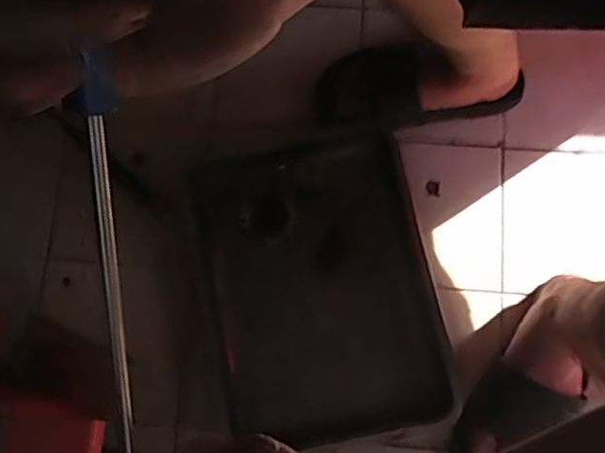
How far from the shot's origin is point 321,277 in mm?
869

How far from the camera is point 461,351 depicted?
84.1cm

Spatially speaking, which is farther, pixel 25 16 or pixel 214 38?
pixel 25 16

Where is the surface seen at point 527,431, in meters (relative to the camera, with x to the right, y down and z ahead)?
(0.258, 0.235, 0.755)

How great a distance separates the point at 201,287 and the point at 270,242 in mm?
109

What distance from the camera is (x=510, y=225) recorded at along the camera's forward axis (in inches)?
35.03

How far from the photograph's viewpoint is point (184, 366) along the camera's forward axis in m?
0.83

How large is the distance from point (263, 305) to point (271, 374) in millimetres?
90

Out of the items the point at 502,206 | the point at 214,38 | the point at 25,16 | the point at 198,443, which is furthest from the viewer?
the point at 502,206

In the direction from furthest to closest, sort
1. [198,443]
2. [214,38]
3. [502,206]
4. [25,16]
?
[502,206] → [25,16] → [198,443] → [214,38]

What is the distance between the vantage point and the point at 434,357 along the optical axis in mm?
840

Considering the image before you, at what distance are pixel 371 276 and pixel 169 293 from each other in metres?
0.27

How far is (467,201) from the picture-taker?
35.17 inches

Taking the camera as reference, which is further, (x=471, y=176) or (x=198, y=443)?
(x=471, y=176)

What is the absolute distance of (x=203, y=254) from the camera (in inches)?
33.18

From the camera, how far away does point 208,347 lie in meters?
0.84

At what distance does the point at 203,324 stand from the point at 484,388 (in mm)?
363

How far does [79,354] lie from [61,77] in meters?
0.37

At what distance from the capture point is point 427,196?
895 mm

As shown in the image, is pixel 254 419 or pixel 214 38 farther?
pixel 254 419

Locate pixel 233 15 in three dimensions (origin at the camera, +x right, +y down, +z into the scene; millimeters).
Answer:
(-25, -75, 230)

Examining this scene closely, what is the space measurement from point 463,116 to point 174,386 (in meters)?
0.53

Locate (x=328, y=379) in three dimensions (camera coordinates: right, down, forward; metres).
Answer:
(0.033, 0.198, 0.837)
